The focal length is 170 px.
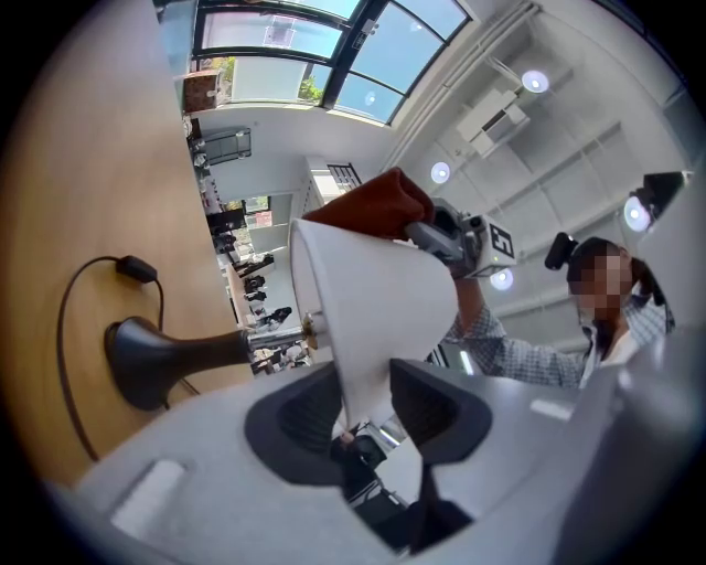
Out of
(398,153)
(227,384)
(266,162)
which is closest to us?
(227,384)

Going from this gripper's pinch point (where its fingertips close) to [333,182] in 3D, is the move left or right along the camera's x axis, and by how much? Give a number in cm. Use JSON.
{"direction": "left", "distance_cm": 56.6}

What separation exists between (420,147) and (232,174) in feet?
16.457

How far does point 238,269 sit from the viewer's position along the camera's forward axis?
17.437ft

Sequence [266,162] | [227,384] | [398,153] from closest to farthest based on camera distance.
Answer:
[227,384] → [266,162] → [398,153]

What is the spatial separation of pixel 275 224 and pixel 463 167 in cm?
595.8

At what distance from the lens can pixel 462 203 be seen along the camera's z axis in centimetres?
398.7

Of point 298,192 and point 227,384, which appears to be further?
point 298,192

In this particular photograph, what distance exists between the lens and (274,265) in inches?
242.98

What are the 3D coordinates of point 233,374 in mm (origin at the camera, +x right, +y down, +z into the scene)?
(-324, 239, 333)

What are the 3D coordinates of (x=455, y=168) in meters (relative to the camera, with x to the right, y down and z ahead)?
(2.675, -3.184, 3.739)

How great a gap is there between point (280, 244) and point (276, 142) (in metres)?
4.074

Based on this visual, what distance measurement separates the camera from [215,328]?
339mm

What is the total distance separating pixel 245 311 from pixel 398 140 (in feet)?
17.413

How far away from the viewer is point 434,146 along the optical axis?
12.889 ft

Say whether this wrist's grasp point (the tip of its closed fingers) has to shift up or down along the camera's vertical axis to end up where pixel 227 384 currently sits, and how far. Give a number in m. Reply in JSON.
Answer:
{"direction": "down", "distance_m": 0.175}

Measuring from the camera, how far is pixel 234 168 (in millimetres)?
2550

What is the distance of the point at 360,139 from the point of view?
3.332m

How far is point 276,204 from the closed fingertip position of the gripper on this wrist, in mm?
5363

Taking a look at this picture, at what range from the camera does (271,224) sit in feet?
16.195

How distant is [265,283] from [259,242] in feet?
5.311

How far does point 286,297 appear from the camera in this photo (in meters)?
6.169

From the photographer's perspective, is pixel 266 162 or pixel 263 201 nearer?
pixel 266 162

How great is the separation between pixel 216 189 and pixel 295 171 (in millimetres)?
1867

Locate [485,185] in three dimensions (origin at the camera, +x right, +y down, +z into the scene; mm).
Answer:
(3258, -2475, 3314)

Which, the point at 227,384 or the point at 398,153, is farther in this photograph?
the point at 398,153

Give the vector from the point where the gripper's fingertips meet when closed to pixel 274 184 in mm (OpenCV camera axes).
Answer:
(-2132, -2471, 3416)
